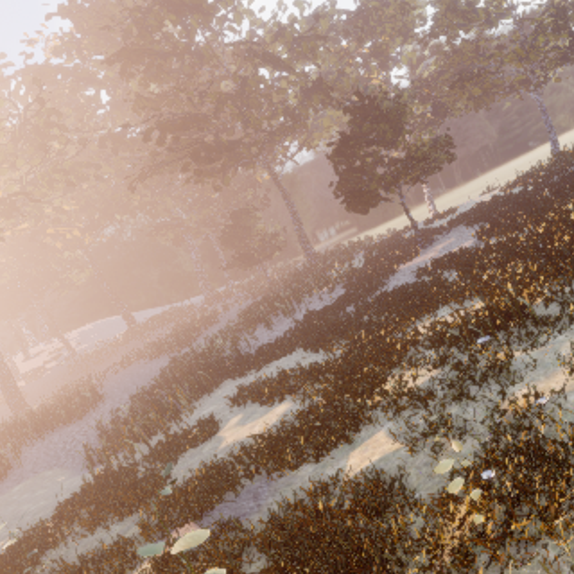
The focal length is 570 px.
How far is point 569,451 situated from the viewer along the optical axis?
776 centimetres

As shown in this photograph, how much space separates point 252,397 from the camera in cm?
1974

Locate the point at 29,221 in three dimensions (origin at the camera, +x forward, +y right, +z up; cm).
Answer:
(5832, -2401, 583)

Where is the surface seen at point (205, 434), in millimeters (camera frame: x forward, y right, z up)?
(18198, -2483, -4761)

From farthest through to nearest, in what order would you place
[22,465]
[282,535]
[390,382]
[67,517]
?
[22,465] → [67,517] → [390,382] → [282,535]

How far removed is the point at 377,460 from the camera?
10939 mm

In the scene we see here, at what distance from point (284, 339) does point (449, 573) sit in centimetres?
1896

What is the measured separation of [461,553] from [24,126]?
50850 millimetres

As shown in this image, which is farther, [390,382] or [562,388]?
[390,382]

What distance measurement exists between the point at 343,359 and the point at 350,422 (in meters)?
4.32

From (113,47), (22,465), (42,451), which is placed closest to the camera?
(22,465)

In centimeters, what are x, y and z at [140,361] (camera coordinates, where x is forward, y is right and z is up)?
(5166, -1249, -681)

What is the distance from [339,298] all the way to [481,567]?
2262cm

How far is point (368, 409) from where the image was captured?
13.0 metres

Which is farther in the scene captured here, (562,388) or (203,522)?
(203,522)

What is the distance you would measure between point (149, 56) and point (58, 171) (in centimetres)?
1161

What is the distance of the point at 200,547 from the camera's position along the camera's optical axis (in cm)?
1162

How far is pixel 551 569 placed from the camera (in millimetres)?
6108

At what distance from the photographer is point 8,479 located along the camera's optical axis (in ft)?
96.5

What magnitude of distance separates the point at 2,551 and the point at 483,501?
16.1 meters

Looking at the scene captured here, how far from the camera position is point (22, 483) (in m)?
27.9

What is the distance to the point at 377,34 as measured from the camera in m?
50.8

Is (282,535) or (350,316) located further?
(350,316)
